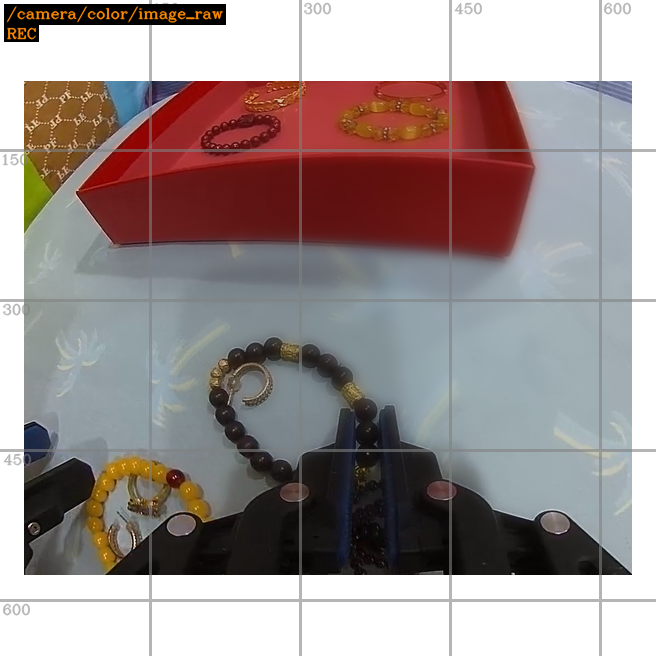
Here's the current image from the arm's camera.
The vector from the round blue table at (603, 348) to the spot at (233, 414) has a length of 0.154 metres.
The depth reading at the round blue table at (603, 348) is 0.121 metres.
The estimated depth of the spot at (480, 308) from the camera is 0.143 metres.
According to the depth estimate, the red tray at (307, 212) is 0.158 metres from the camera.
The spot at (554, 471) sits 0.103 metres from the camera.
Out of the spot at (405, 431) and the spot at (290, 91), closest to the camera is the spot at (405, 431).
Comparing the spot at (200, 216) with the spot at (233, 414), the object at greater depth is the spot at (200, 216).
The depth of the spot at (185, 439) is 0.137 metres.
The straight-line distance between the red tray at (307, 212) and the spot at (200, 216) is 0.059 metres.
